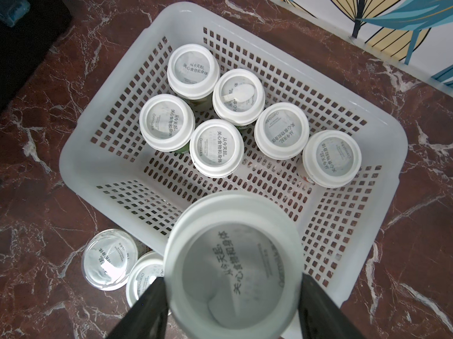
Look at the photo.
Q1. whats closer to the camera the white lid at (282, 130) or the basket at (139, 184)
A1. the white lid

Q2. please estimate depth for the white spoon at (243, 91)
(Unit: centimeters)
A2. about 26.8 centimeters

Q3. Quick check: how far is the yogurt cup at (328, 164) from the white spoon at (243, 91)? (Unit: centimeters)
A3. about 14.4 centimeters

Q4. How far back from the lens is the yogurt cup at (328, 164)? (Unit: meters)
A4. about 0.251 meters

